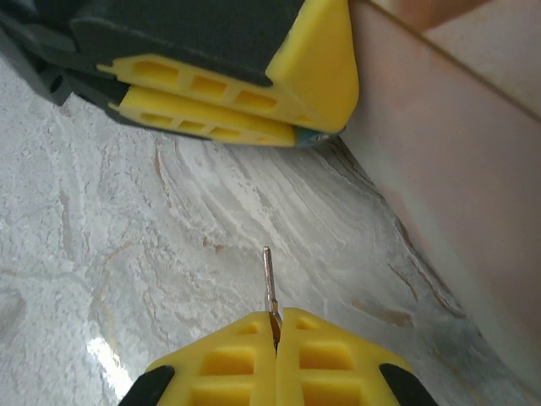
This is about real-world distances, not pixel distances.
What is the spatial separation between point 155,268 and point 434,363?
0.125 metres

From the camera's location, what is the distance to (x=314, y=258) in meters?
0.148

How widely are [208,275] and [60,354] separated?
0.242 ft

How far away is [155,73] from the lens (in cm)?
7.5

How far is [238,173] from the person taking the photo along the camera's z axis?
0.575 ft

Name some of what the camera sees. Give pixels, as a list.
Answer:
- key (269,283)

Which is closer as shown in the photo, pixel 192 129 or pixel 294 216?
pixel 192 129

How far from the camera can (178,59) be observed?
2.55 inches

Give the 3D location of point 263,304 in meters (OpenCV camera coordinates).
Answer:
(-0.004, 0.044, 0.143)

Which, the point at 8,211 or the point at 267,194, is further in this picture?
the point at 8,211

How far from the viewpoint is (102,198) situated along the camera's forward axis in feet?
0.596

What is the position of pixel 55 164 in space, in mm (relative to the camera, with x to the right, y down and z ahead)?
(-131, -24, 199)

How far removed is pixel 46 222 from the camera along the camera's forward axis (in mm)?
180

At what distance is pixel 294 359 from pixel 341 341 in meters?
0.012

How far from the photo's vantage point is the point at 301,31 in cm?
7.0

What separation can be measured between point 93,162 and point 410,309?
0.609 feet

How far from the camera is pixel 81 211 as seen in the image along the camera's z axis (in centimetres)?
18.0

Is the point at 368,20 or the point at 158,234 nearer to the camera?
the point at 368,20
